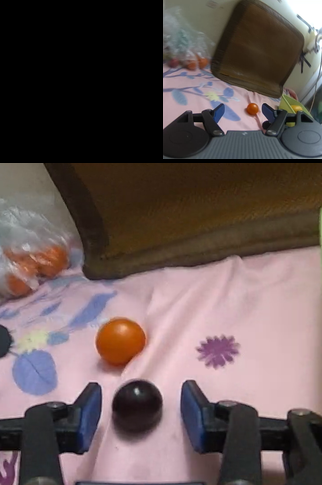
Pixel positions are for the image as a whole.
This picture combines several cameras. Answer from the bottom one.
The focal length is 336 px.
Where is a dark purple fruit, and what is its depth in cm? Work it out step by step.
Position in the image: (137, 406)
Edges: (112, 408), (162, 408)
Size in the image = 162 - 112 = 50 px
True size ~ 2.4 cm
Distance = focal length * true size / size in the image = 336 * 2.4 / 50 = 16.1 cm
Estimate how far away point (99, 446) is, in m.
0.16
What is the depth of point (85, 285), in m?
0.33
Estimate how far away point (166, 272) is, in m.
0.29
